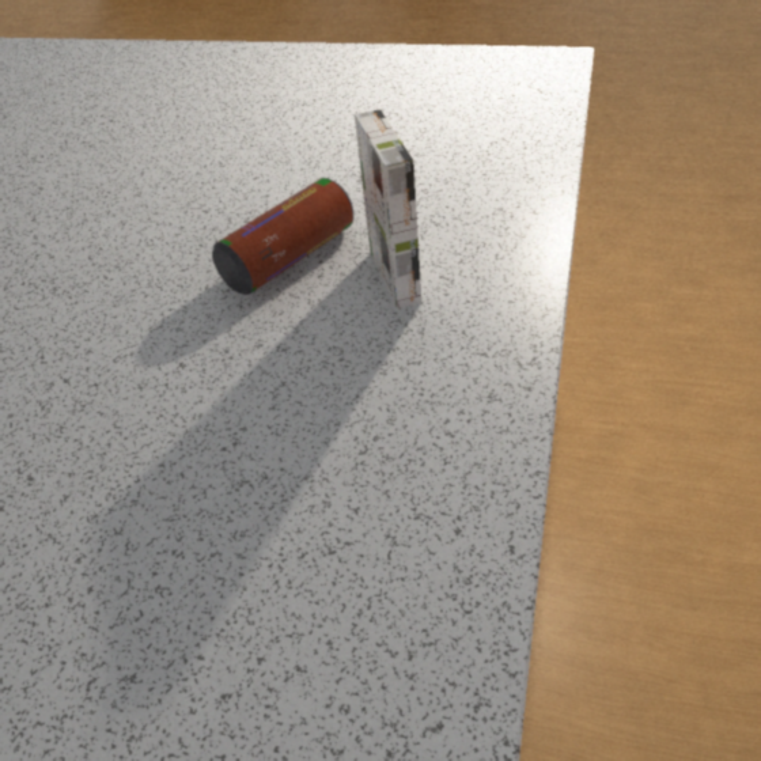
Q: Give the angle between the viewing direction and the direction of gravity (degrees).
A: 44°
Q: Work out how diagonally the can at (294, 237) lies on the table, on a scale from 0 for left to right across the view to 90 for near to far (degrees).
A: 46°
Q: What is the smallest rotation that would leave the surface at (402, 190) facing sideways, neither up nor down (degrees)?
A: 0°
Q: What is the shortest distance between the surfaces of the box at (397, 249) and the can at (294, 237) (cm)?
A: 3 centimeters
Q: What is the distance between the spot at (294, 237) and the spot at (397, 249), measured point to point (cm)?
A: 11 centimeters
